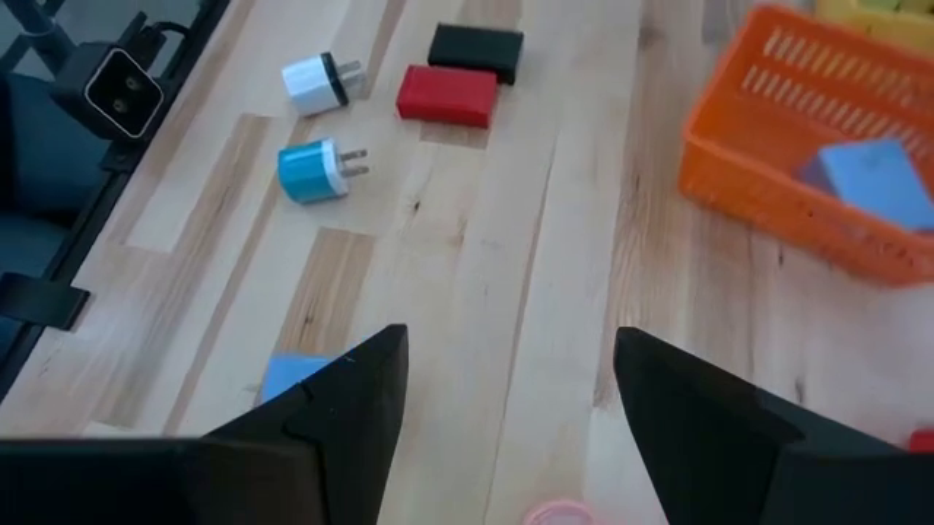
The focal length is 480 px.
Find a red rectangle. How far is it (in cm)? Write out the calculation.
Location: (445, 95)
Edge pixels: (400, 89), (495, 101)
Apparent size = √((495 − 400)² + (101 − 89)²) = 96 px
Physical size ≈ 6.4 cm
Distance from the camera = focal length × physical size / apparent size = 480 × 6.4 / 96 = 32.0 cm
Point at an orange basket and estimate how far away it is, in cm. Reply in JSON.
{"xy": [812, 88], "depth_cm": 28.6}
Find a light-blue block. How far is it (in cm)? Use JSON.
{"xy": [864, 172], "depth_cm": 25.4}
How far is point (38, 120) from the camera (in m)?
0.609
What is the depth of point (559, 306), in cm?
26.7
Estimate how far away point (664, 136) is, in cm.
30.6
